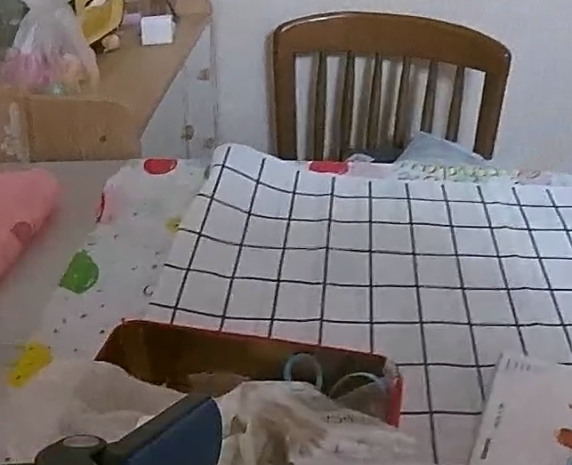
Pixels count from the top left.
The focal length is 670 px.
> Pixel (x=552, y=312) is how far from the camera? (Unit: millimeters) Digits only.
522
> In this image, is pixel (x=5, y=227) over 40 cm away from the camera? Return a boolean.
true
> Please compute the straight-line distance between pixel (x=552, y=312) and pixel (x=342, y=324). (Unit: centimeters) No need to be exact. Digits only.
18
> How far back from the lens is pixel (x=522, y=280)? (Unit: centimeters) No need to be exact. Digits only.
56
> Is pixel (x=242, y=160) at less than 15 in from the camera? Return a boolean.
false
